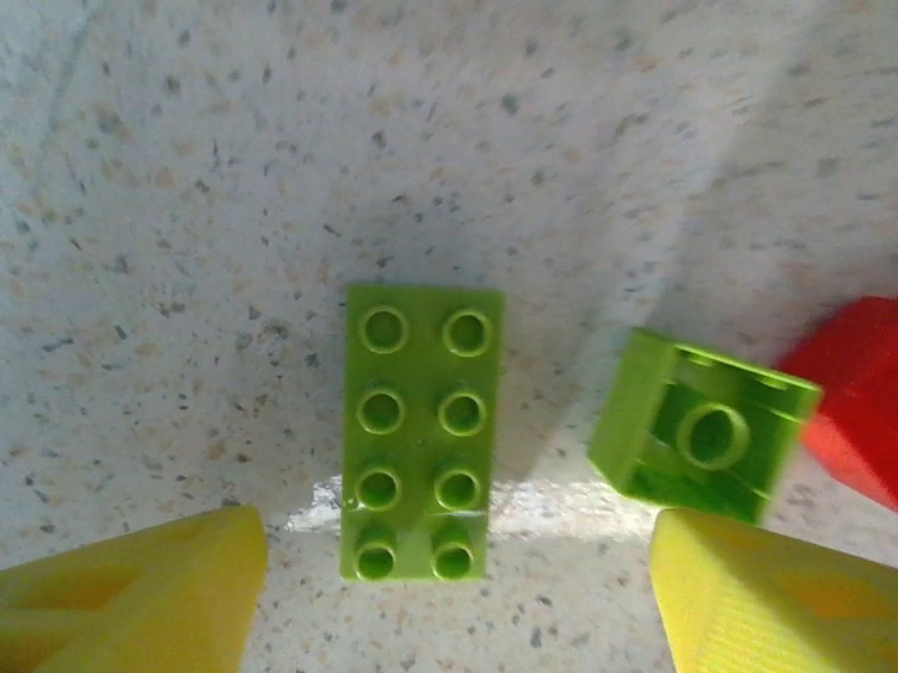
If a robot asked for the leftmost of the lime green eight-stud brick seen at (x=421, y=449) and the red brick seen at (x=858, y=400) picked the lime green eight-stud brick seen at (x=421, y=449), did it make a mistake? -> no
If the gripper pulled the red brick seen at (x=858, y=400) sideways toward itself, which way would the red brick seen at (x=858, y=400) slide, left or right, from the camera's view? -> left
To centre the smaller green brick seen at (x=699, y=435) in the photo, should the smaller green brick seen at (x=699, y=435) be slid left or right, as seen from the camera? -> left
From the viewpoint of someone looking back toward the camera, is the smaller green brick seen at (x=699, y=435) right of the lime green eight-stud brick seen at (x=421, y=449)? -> no
